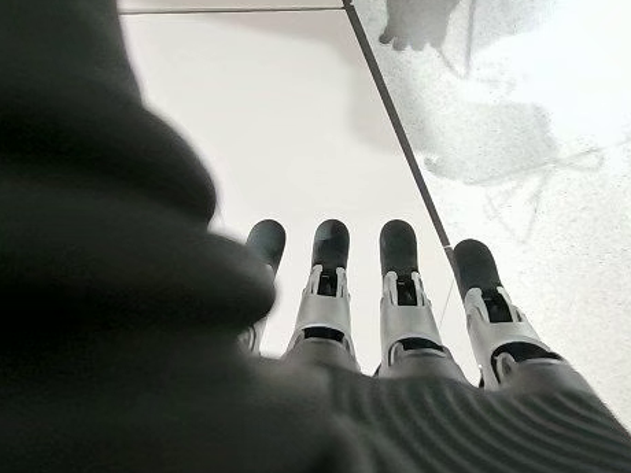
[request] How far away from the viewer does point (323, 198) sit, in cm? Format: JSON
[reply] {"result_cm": 38}
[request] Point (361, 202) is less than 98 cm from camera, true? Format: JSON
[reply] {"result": true}
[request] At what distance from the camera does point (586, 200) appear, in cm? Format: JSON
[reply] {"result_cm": 52}
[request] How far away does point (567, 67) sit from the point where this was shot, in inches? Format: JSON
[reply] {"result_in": 19}
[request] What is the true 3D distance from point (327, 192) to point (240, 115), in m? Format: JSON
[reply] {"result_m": 0.11}
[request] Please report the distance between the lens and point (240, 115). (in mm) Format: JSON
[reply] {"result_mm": 310}
